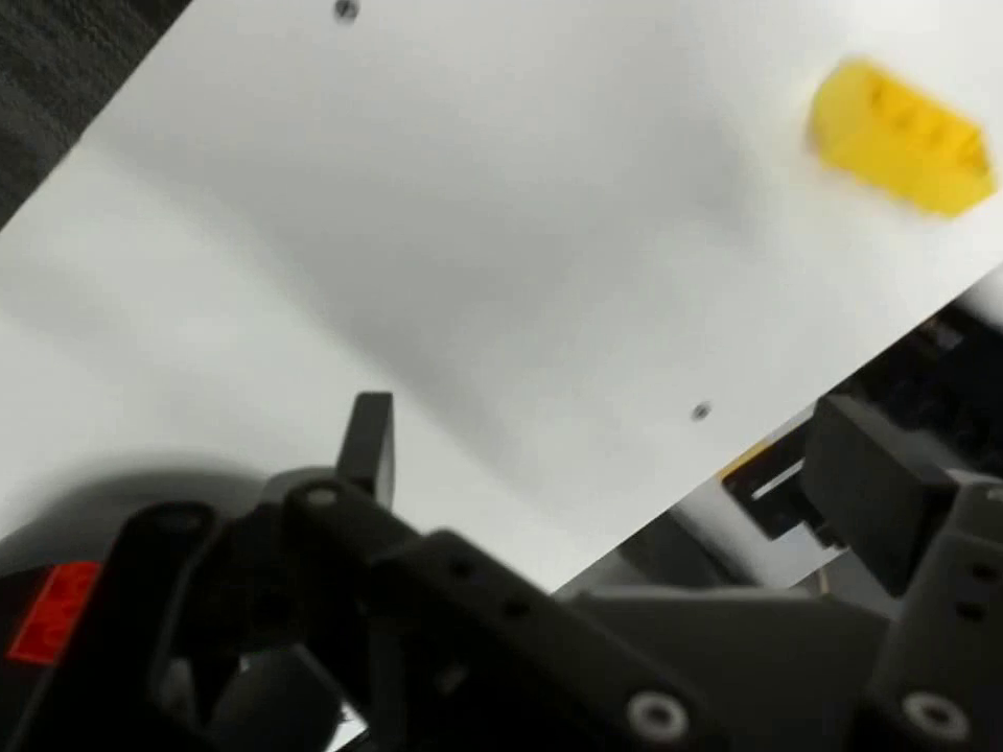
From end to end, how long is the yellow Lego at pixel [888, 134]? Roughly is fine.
3 inches
